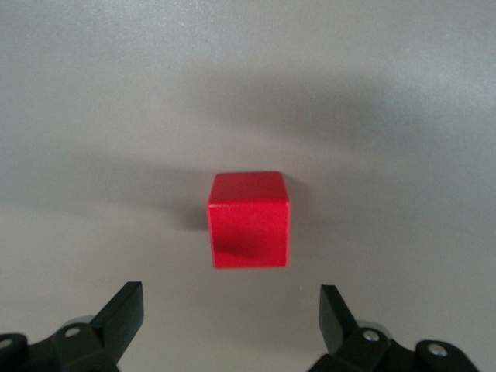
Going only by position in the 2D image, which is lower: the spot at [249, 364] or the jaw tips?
the spot at [249, 364]

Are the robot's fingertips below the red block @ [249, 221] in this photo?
yes

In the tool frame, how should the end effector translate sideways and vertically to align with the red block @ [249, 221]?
right: 10 millimeters, up: 41 millimeters

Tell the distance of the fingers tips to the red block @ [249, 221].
48 millimeters

